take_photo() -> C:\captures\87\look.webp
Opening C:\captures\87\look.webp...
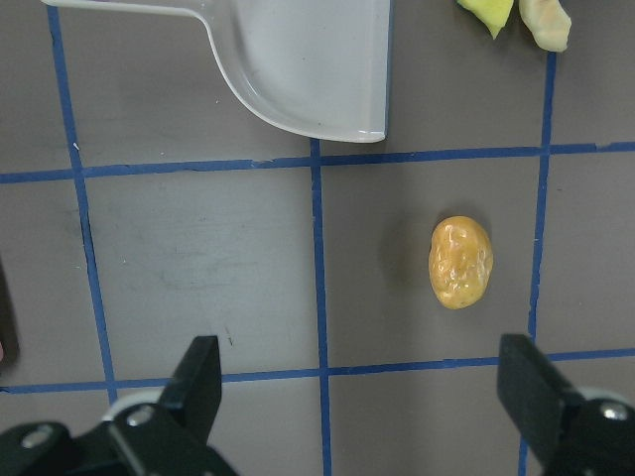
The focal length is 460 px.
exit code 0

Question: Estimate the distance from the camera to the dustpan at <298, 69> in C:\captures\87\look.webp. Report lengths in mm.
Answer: about 451 mm

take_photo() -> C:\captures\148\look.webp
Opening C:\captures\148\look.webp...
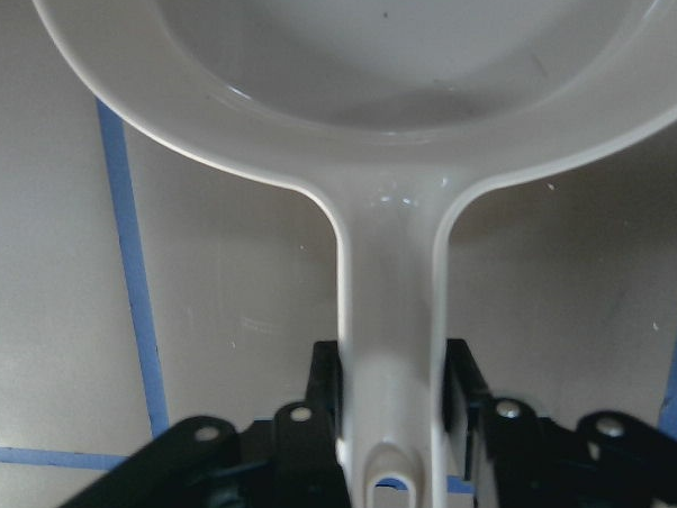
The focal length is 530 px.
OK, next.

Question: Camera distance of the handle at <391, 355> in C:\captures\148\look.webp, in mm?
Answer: about 152 mm

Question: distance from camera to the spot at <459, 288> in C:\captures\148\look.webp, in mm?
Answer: about 220 mm

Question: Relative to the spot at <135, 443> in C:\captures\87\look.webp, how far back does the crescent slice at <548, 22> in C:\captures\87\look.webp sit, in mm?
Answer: about 347 mm

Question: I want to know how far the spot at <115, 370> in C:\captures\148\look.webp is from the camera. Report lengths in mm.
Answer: about 254 mm

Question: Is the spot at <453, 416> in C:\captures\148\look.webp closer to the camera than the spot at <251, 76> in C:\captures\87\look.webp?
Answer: yes

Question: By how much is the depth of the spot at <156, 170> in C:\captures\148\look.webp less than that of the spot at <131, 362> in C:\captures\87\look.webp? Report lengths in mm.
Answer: 293 mm

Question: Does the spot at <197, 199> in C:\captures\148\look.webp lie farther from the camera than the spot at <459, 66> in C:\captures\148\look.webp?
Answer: yes

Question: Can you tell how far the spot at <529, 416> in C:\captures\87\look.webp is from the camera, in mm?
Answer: about 122 mm

